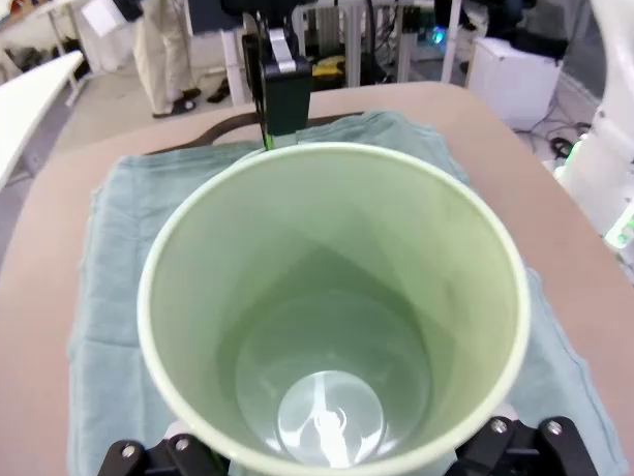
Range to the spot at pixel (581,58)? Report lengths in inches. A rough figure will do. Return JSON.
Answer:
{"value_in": 93}
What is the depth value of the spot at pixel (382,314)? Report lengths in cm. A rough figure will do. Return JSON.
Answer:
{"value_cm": 15}
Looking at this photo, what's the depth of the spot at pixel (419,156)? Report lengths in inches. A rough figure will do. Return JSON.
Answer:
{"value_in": 13}
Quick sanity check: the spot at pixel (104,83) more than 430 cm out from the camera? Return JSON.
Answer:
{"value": false}
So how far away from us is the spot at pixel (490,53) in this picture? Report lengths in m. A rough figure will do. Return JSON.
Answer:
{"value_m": 1.60}
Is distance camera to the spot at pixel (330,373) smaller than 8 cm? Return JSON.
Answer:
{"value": false}
